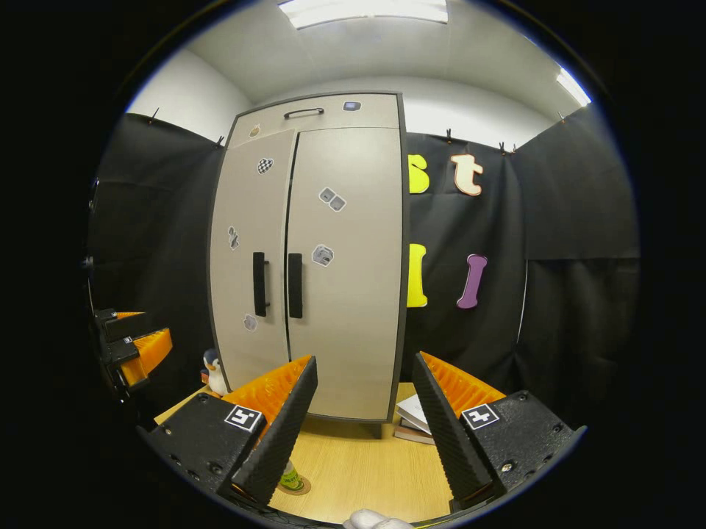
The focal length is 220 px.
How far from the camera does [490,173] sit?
945 mm

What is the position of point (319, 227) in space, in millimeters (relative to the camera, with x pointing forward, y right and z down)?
(442, -67, -85)

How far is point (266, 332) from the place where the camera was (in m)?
0.474

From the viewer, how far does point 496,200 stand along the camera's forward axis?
0.942m

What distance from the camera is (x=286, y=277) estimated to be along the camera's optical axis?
1.522ft

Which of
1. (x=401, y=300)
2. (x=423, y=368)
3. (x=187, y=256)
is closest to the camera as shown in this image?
(x=423, y=368)

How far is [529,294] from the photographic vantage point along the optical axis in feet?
2.839

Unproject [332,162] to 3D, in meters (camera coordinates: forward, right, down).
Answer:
(0.445, -0.046, -0.261)

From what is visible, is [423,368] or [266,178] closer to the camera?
[423,368]

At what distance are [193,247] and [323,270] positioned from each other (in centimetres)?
62.4

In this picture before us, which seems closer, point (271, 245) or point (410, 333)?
point (271, 245)

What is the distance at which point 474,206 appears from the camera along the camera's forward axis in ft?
3.146

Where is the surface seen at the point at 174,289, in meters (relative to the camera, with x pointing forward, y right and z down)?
(0.651, -0.715, 0.092)

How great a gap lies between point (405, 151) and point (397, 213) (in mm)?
181

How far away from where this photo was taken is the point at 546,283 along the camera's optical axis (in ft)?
2.451

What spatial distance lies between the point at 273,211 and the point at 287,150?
0.189m

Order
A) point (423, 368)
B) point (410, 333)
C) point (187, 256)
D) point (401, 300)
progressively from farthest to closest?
1. point (410, 333)
2. point (187, 256)
3. point (401, 300)
4. point (423, 368)

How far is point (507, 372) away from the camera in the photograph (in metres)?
0.874

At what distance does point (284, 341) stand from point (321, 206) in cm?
34.6

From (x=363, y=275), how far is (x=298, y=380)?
0.340 metres

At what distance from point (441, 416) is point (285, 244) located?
454 mm

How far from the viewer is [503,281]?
0.927 meters

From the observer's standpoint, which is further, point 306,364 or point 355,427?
point 355,427
